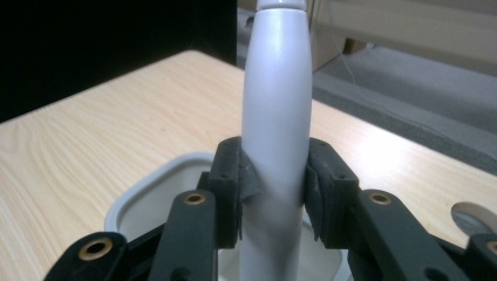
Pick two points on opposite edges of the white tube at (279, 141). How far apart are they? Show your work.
True size ≈ 2.3 cm
Edges: (242, 139), (308, 143)
Apparent size = √((308 - 242)² + (143 - 139)²) = 66 px
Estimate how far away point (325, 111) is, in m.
0.39
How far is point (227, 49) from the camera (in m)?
1.55
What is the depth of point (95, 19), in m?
0.85
